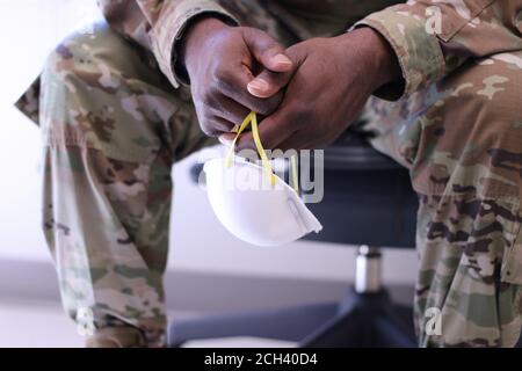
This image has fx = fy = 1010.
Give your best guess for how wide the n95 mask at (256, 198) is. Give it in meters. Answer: 0.11
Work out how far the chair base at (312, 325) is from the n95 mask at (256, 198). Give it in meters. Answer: 0.57
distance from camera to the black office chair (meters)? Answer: 1.25
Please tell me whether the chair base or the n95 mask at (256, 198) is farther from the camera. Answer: chair base
